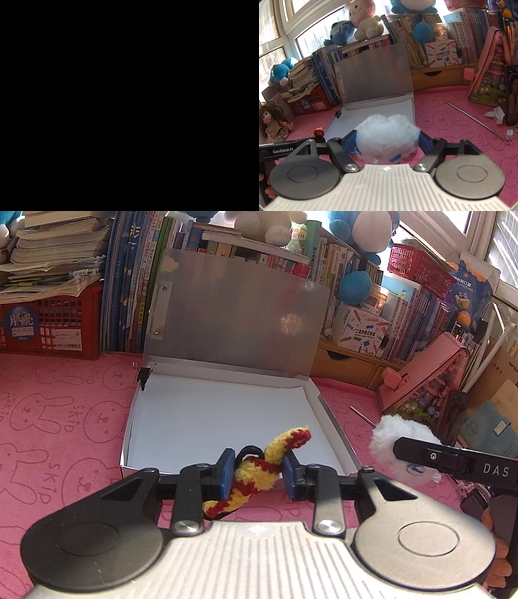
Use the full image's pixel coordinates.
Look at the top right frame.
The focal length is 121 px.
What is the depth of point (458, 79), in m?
0.406
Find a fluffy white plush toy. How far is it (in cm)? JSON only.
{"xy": [387, 131], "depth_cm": 11.8}
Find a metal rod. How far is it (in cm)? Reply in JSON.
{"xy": [475, 119], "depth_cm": 27.3}
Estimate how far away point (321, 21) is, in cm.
54.8
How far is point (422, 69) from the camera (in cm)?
43.8
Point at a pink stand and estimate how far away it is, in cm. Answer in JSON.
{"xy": [489, 73], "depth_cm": 25.5}
